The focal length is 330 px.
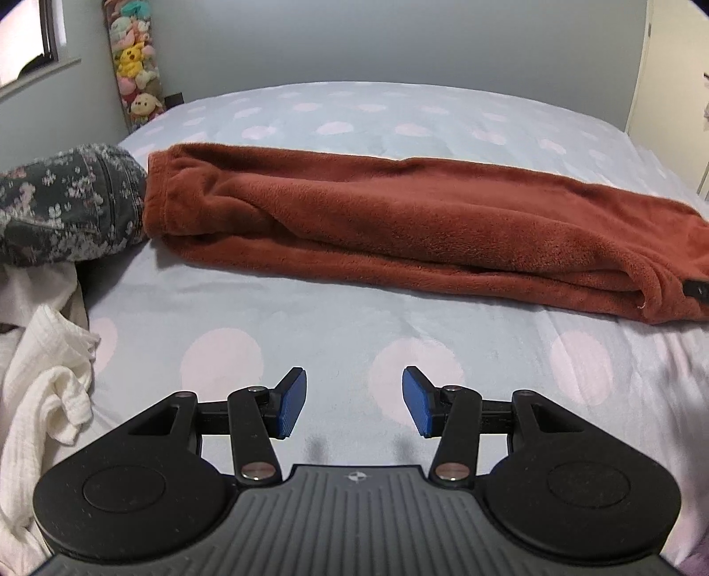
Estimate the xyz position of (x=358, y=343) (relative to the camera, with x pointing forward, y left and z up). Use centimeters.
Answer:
(23.4, 0.0, -3.6)

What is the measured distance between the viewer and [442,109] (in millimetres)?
671

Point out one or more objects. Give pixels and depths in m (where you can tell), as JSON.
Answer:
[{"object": "rust-brown fleece garment", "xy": [399, 222], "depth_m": 0.256}, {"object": "floral dark garment", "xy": [67, 204]}, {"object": "polka-dot bed", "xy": [310, 319], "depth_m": 0.250}]

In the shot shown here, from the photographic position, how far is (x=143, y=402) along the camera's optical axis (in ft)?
0.632

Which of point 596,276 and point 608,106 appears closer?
point 596,276

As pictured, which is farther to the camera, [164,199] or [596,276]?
[164,199]

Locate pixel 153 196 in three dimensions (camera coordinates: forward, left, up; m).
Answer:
(0.277, 0.210, 0.100)

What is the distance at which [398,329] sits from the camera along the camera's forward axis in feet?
0.796

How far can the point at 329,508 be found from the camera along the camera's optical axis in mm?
51

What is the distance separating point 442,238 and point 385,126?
41.0cm

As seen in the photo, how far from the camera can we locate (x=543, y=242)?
0.765 ft

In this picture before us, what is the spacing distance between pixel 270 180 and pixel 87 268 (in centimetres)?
25.4

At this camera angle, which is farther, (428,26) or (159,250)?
(428,26)

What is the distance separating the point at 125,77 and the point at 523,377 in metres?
2.231

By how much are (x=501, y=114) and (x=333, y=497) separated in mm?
900

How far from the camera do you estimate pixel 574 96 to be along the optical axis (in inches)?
54.82

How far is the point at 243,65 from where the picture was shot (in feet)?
4.696

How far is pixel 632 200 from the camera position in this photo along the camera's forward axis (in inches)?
13.37
